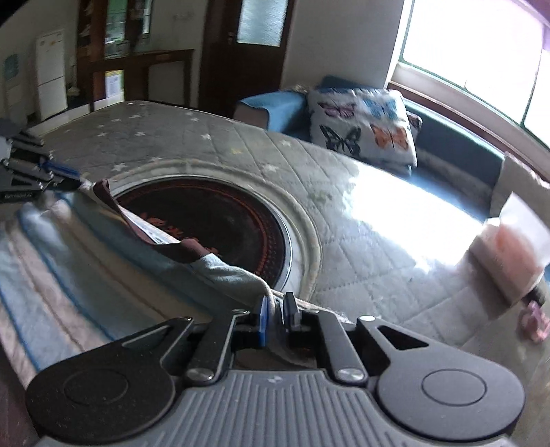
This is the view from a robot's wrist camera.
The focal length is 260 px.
From this vantage point, how far off is the butterfly cushion at [360, 127] in mm? Just the number.
Answer:
1219
Guess how far the dark round cooktop at [220, 226] is from the lens. Give it in mm. Just the number.
Answer:
267
How far from the dark round cooktop at [220, 226] is the butterfly cushion at [360, 127] in mm? Just the number.
Answer:
1226
how far the spot at [261, 431] from the spot at [207, 204]
Give it in mm. Just the number.
Answer:
274
What is the Euclidean distance between the spot at [417, 89] and the spot at [121, 92] in mm? Just the number.
Answer:
4281
